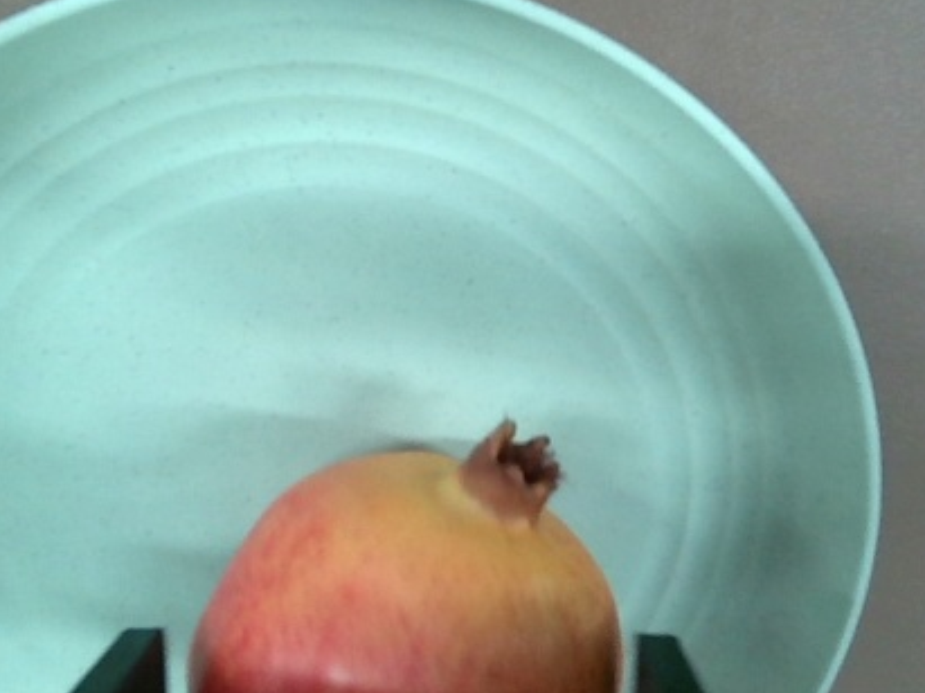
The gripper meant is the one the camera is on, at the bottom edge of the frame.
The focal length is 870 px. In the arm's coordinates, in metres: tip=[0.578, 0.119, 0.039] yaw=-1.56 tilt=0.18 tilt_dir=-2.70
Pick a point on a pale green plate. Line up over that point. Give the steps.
Pale green plate: pixel (217, 228)
Spot straight below the gripper: (407, 660)
Error right in the image ≈ -0.034 m
Error up in the image ≈ 0.077 m
Image right, in the arm's axes = (cos(yaw), sin(yaw)) = (cos(-1.56), sin(-1.56)) = (0.011, -1.000)
Image up, in the arm's axes = (-sin(yaw), cos(yaw)) = (1.000, 0.011)
Move = error right * image right + error up * image up = -0.034 * (0.011, -1.000) + 0.077 * (1.000, 0.011) = (0.077, 0.035) m
Goal = tip + move = (0.578, 0.119) + (0.077, 0.035) = (0.655, 0.154) m
Length of the move = sqrt(0.077^2 + 0.035^2) = 0.085 m
Already lined up (within 0.02 m)? 0.085 >= 0.02, so no
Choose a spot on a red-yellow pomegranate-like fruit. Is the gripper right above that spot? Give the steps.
Red-yellow pomegranate-like fruit: pixel (406, 664)
Spot straight below the gripper: (407, 660)
Error right in the image ≈ 0.000 m
Error up in the image ≈ 0.022 m
Image right, in the arm's axes = (cos(yaw), sin(yaw)) = (cos(-1.56), sin(-1.56)) = (0.011, -1.000)
Image up, in the arm's axes = (-sin(yaw), cos(yaw)) = (1.000, 0.011)
Move = error right * image right + error up * image up = 0.000 * (0.011, -1.000) + 0.022 * (1.000, 0.011) = (0.022, 0.000) m
Goal = tip + move = (0.578, 0.119) + (0.022, 0.000) = (0.600, 0.119) m
Length of the move = sqrt(0.022^2 + 0.000^2) = 0.022 m
Lined up (within 0.02 m)? 0.022 >= 0.02, so no
